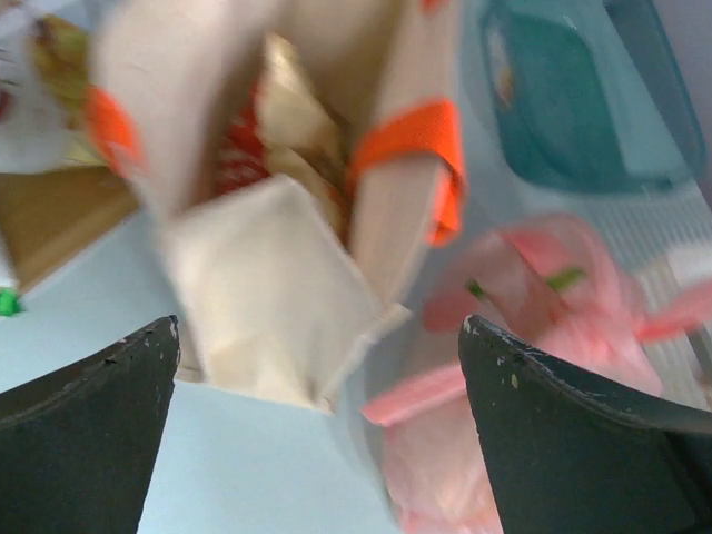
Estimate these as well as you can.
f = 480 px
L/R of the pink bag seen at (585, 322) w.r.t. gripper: Right
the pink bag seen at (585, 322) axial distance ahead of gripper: 0.118 metres
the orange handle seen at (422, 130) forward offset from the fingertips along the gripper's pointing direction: 0.138 metres
